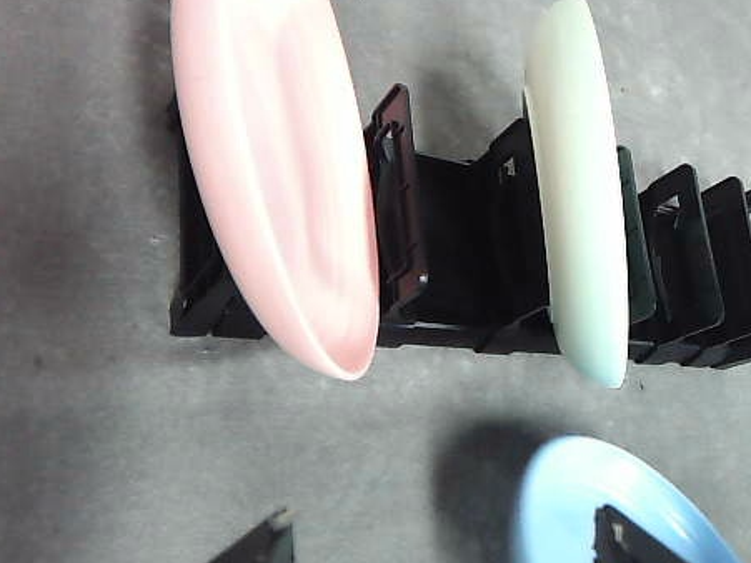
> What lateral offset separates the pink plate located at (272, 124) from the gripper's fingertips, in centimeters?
Left by 7.0cm
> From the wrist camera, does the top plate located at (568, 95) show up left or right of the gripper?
Right
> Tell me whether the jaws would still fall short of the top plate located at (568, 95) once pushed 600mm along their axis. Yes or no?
No
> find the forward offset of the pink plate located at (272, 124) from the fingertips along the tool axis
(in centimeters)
About 21.1cm
